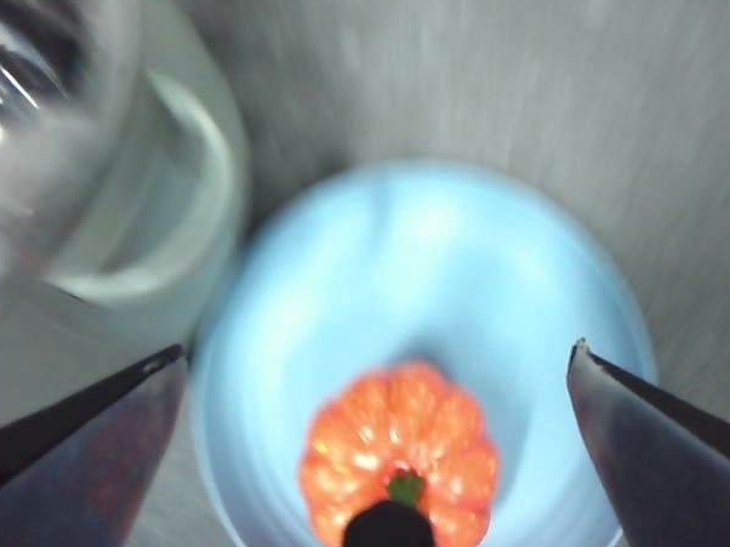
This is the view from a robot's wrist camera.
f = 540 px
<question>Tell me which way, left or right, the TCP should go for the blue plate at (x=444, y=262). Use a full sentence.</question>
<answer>To line up with the blue plate at (x=444, y=262), the gripper must shift right.</answer>
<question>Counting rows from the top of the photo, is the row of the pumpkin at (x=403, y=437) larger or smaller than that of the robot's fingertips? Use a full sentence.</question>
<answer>The row number is larger for the pumpkin at (x=403, y=437).</answer>
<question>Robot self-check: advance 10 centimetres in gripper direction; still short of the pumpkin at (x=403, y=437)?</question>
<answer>no</answer>
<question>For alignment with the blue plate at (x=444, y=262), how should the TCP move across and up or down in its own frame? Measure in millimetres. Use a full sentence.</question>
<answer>It's 34 millimetres to the right and 33 millimetres down in the gripper's frame.</answer>
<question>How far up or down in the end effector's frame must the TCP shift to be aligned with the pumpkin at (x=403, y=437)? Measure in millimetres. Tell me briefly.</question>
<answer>Move 64 millimetres down.</answer>
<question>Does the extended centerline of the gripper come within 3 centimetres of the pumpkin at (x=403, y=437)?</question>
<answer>no</answer>
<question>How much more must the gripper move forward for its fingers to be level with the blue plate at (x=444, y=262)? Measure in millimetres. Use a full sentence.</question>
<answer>Along where the gripper points, the separation between its tips and the blue plate at (x=444, y=262) is 144 millimetres.</answer>
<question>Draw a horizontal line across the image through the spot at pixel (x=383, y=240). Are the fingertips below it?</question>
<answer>Yes.</answer>
